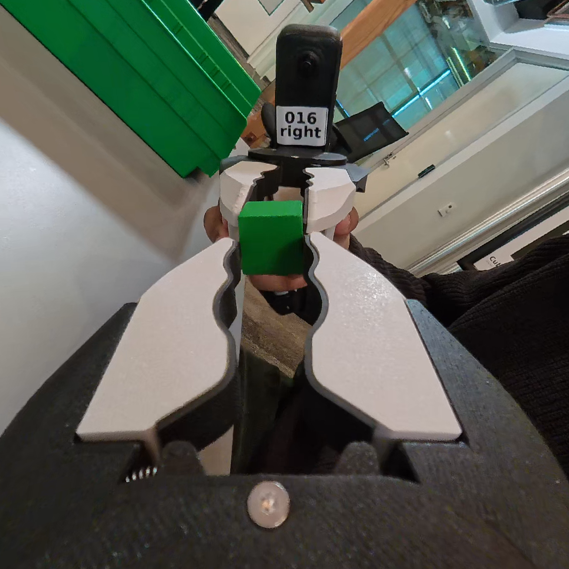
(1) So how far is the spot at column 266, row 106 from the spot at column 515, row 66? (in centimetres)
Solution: 287.3
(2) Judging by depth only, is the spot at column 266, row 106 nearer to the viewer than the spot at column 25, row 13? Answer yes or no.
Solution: No
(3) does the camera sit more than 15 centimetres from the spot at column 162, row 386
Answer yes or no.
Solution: No
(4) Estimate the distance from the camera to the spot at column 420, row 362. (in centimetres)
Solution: 7.7
